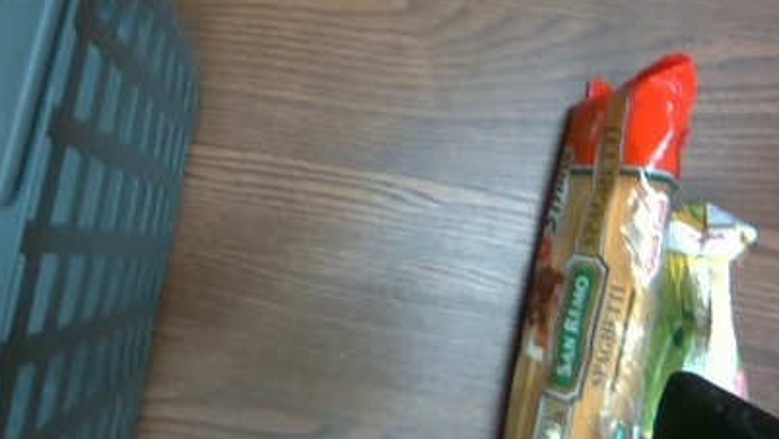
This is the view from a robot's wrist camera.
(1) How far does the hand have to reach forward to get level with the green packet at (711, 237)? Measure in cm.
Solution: 22.6 cm
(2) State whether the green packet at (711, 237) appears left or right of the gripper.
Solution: right
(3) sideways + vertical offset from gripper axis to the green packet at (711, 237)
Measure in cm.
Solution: right: 21.9 cm, then down: 10.5 cm
